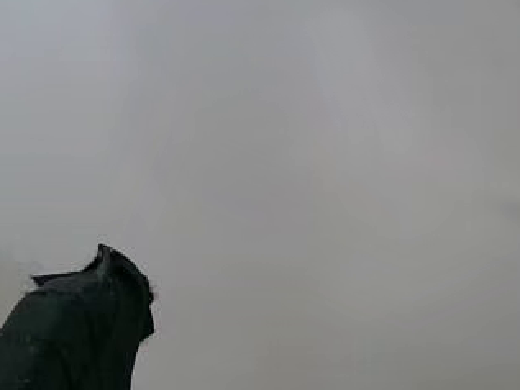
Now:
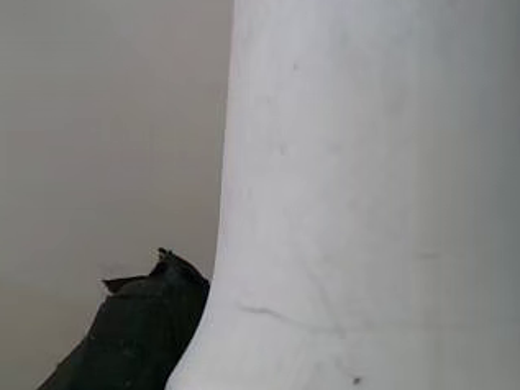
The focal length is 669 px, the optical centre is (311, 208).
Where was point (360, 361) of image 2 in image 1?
out of view
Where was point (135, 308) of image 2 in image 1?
on the gripper
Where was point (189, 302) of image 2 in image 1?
on the gripper
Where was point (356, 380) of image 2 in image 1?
out of view
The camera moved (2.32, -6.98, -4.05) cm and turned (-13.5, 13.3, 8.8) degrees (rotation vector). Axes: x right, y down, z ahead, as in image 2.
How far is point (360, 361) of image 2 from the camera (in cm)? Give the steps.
In image 1: out of view, so can't triangulate
Estimated depth ≈ 5.8 cm
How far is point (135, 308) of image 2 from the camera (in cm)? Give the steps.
In image 1: it moves with the camera, so can't triangulate
Estimated depth ≈ 7.6 cm
